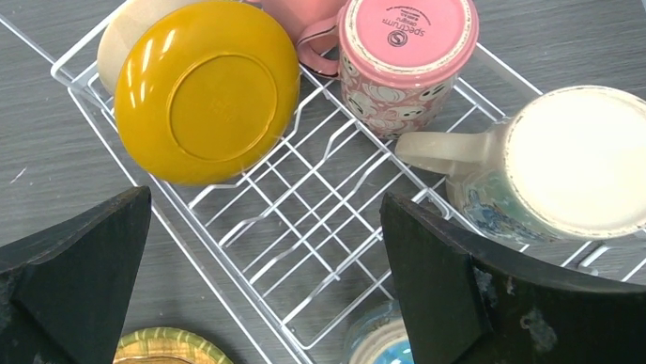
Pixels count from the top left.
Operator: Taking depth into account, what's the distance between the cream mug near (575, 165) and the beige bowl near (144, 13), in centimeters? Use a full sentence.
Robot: In the real scene, the cream mug near (575, 165) and the beige bowl near (144, 13) are separated by 26.5 centimeters, point to point.
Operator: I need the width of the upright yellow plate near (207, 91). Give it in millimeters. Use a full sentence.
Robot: In reality, the upright yellow plate near (207, 91) is 143 millimeters wide.
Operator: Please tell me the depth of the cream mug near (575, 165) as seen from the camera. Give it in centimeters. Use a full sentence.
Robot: The z-distance from the camera to the cream mug near (575, 165) is 19.1 centimeters.
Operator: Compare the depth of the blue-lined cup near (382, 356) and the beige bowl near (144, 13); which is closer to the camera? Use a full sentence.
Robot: Out of the blue-lined cup near (382, 356) and the beige bowl near (144, 13), closest to the camera is the blue-lined cup.
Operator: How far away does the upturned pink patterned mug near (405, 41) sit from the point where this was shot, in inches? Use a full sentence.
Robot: Looking through the camera, the upturned pink patterned mug near (405, 41) is about 10.0 inches away.
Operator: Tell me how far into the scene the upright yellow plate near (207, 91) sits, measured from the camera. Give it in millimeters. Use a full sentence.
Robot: The upright yellow plate near (207, 91) lies at roughly 287 millimeters from the camera.
